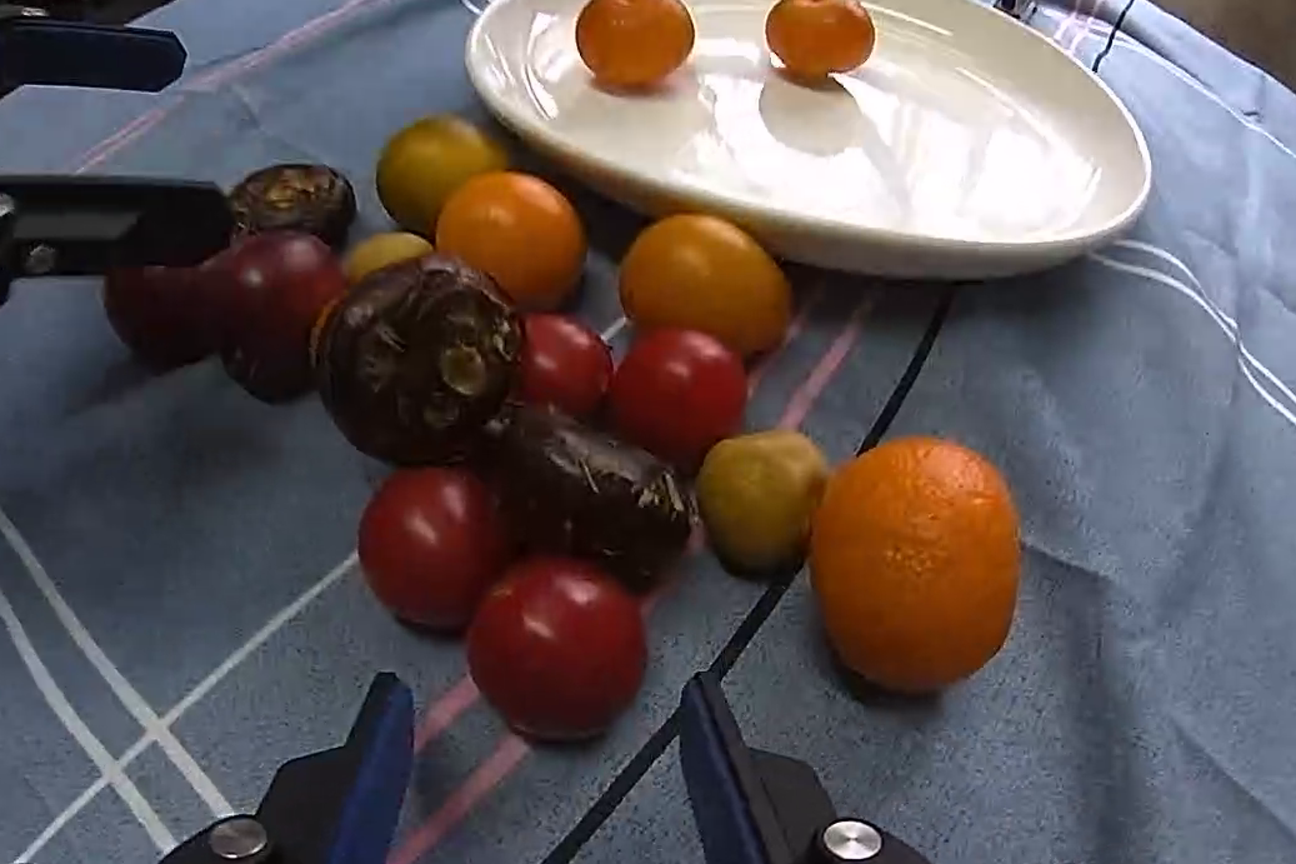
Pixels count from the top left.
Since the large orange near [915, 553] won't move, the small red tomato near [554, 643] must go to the right in the image to meet it.
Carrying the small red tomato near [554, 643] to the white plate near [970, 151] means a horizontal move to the right in the frame.
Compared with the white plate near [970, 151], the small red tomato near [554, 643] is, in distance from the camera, closer.
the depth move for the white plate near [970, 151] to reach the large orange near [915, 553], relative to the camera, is closer
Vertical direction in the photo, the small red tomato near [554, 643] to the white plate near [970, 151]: up.
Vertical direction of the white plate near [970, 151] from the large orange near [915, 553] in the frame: up
